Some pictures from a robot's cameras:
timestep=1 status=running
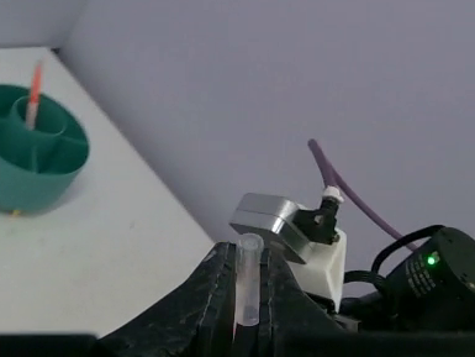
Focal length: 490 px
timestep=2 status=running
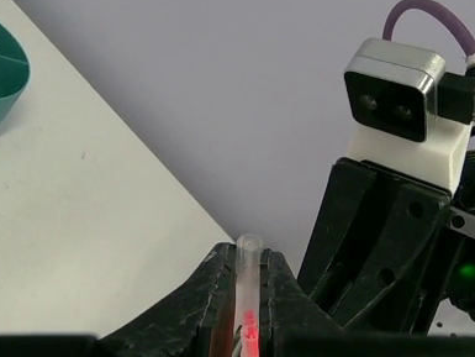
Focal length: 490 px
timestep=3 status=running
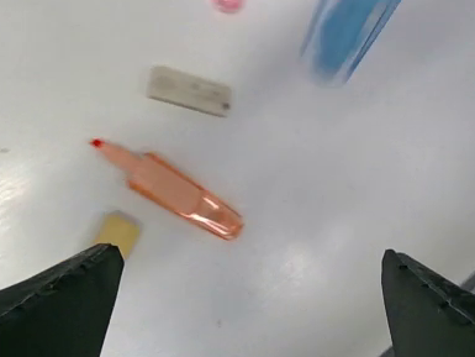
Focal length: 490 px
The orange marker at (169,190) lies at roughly 12.6 in from the camera.
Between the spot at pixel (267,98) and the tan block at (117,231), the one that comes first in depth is the tan block at (117,231).
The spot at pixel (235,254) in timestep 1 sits 5.3 in from the camera.
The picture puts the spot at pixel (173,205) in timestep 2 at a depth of 30.2 in.
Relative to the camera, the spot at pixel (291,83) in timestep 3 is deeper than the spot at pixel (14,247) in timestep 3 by 2.7 in.
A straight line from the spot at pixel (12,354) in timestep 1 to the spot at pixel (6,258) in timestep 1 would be 24.2 in long.
